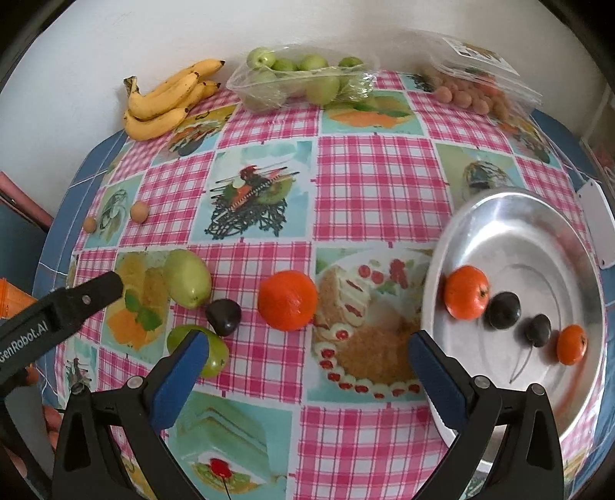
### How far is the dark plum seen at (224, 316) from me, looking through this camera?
15.8 cm

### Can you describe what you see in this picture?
Your black gripper is reaching over a table with a pink checkered, picture-printed tablecloth, on which there are bananas, loose green, orange and dark fruit-like items, clear plastic containers of produce, and a metal bowl holding more items.

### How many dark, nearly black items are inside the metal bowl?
There are two dark items inside the metal bowl.

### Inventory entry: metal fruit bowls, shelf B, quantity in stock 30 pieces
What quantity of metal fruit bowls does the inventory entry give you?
The entry lists 30 pieces.

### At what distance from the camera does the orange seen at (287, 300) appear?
13.9 cm

